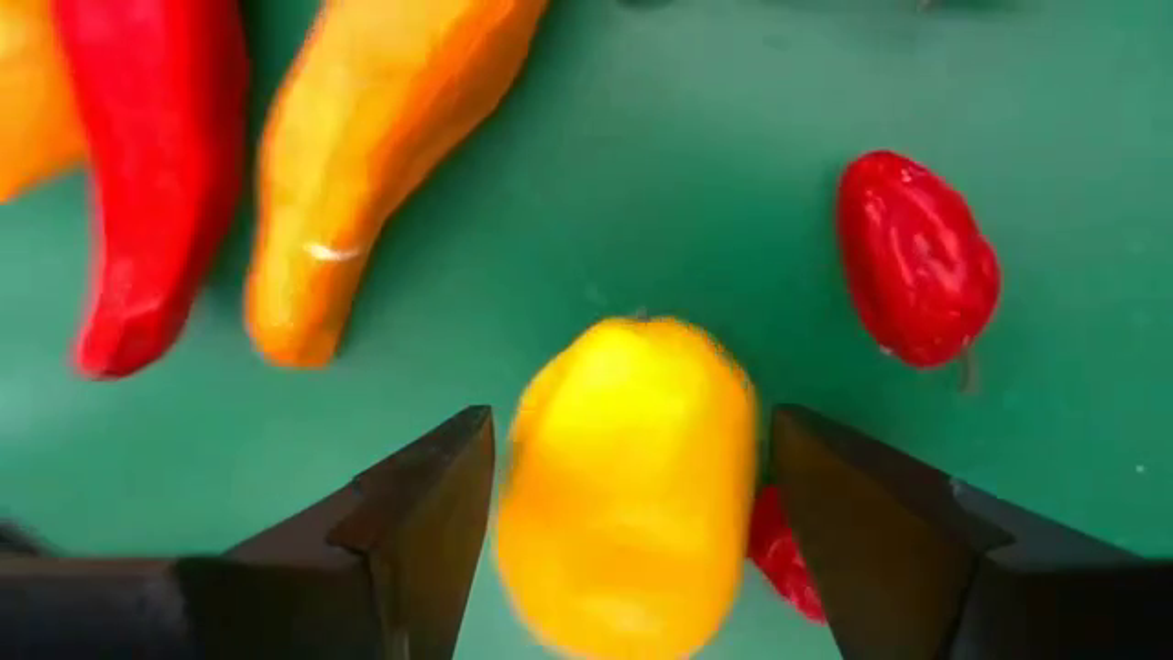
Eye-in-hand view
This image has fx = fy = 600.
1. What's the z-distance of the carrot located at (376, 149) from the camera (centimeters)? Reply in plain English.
The range from the camera to the carrot located at (376, 149) is 11.2 centimeters.
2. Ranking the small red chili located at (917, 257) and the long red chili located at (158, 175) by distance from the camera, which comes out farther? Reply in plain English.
For the small red chili located at (917, 257) versus the long red chili located at (158, 175), the deeper object is the long red chili.
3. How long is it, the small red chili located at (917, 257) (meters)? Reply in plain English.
The true length of the small red chili located at (917, 257), not its pixel size, is 0.040 meters.
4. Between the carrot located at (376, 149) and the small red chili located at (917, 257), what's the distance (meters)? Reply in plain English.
Between the carrot located at (376, 149) and the small red chili located at (917, 257), the distance is 0.100 meters.
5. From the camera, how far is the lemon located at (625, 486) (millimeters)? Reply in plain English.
The lemon located at (625, 486) sits 94 millimeters from the camera.
